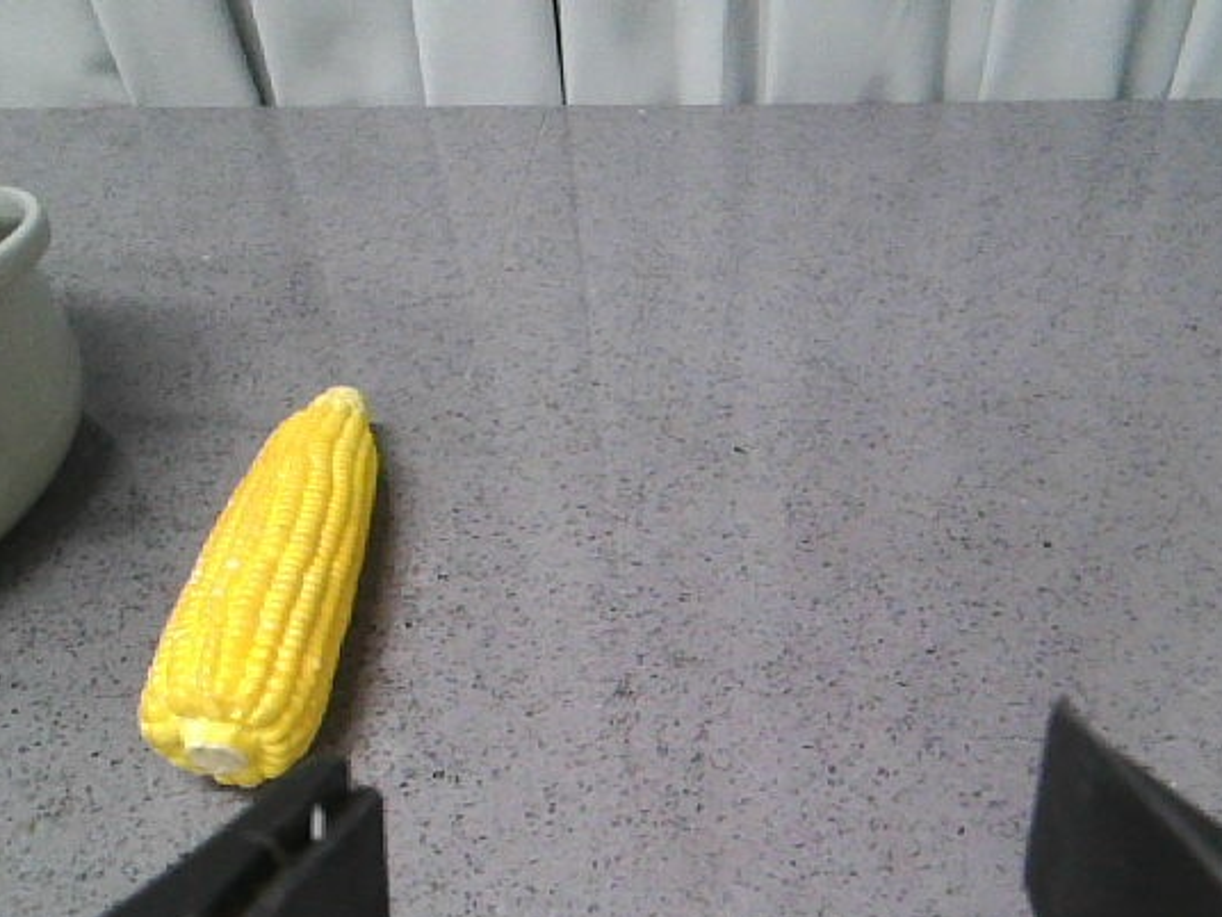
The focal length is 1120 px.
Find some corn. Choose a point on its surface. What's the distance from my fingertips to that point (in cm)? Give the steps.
Where the fingertips would meet: at (708, 829), depth ≈ 11.7 cm
Corn: at (238, 685), depth ≈ 32.1 cm
Forward = object depth − fingertip depth = 32.1 − 11.7 = 20.4 cm
Right of the fingertips ≈ -12.8 cm
Down from the fingertips ≈ 1.5 cm
Straight-line distance = √(forward² + right² + down²) = √(20.4² + (-12.8)² + 1.5²) = 24.1 cm
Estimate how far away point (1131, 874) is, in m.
0.092
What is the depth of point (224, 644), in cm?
32.7
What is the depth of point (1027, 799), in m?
0.335
